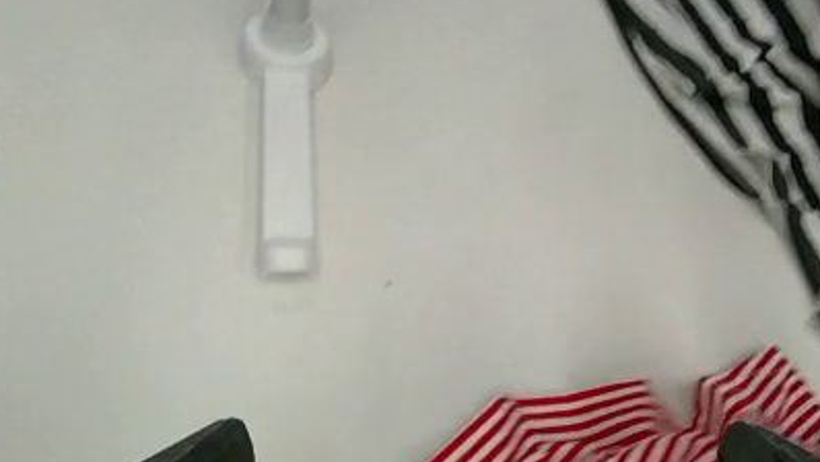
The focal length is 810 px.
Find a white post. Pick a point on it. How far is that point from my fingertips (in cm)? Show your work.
Where the fingertips would meet: pixel (493, 446), depth ≈ 14.9 cm
White post: pixel (287, 50), depth ≈ 53.4 cm
Forward = object depth - fingertip depth = 53.4 - 14.9 = 38.5 cm
Right of the fingertips ≈ -14.3 cm
Down from the fingertips ≈ -21.4 cm
Distance = √(forward² + right² + down²) = √(38.5² + (-14.3)² + (-21.4)²) = 46.3 cm
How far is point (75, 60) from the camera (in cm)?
52.6
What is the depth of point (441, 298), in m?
0.499
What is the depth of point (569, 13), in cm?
65.8
